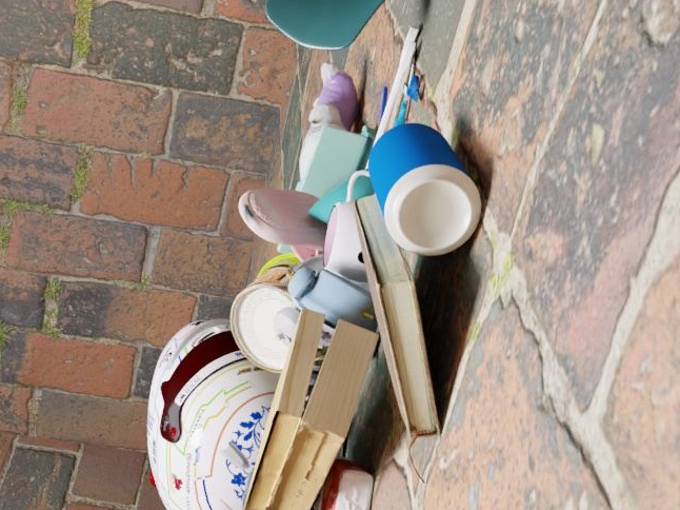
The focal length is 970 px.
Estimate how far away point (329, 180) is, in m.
1.27
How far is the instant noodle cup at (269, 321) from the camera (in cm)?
122.3
